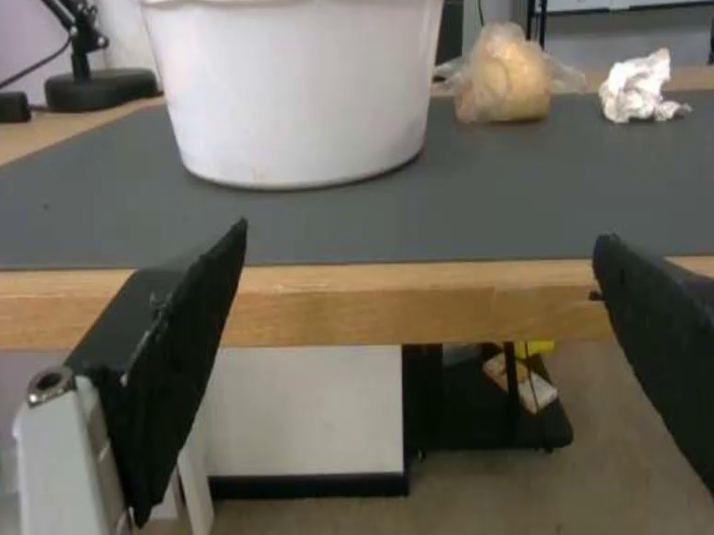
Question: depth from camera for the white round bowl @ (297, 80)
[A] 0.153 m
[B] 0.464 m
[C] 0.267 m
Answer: C

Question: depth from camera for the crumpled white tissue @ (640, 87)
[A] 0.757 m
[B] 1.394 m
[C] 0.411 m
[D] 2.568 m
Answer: C

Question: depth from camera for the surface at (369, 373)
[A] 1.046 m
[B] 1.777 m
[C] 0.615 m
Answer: A

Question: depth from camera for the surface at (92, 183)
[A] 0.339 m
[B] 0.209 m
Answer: A

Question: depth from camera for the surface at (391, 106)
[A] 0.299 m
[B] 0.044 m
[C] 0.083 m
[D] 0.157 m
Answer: A

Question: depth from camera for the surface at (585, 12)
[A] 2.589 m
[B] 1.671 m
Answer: A

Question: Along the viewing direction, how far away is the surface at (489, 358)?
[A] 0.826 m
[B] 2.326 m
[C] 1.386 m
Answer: C

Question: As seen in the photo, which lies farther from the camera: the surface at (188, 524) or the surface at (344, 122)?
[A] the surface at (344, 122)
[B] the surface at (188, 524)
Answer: B

